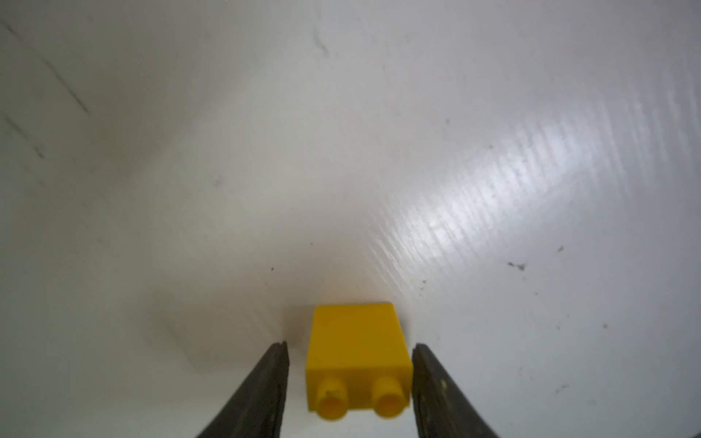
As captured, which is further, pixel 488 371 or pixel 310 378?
pixel 488 371

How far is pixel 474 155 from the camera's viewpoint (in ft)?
0.270

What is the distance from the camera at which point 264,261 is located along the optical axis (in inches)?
3.61

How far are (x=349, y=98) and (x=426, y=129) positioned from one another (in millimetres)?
27

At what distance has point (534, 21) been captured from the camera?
0.235 ft

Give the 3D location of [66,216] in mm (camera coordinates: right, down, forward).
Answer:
(-98, -1, 85)

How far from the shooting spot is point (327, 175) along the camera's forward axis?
0.273 feet

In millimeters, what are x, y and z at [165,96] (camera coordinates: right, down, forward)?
(-57, -35, 76)

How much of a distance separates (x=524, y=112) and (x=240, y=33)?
9.1 cm

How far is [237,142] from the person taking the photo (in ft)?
0.261

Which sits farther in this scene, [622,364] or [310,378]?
[622,364]

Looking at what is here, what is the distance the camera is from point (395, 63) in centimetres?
7.4

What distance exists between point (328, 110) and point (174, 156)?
53 mm

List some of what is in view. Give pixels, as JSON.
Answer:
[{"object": "small yellow brick", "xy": [358, 341]}]

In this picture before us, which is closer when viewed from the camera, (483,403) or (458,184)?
(458,184)

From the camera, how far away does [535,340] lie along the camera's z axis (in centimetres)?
10.4

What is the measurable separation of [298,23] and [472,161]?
68 mm

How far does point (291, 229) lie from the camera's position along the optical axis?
0.088m
